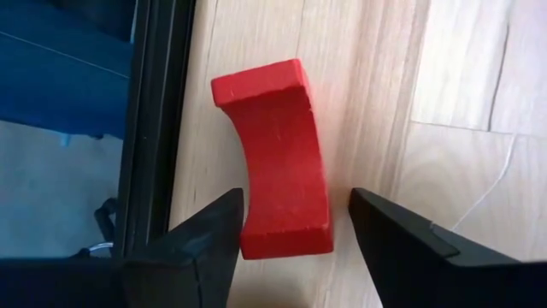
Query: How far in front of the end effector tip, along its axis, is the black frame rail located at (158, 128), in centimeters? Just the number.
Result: 2.4
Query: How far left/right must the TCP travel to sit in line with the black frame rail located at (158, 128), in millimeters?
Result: 62 to the left
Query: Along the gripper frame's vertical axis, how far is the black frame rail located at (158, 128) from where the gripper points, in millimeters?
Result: 23 up
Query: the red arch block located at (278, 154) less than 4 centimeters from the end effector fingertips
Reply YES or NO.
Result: YES
